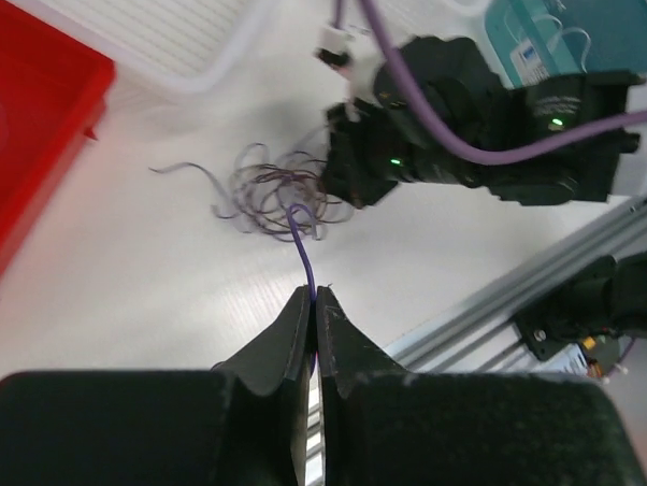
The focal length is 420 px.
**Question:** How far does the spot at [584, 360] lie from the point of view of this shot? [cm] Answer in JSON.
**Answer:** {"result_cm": 56.6}

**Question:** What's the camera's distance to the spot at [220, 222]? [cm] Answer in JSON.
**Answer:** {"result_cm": 44.7}

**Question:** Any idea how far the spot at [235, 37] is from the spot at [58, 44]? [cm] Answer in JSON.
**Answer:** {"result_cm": 15.1}

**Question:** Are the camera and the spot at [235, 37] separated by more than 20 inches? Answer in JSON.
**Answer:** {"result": false}

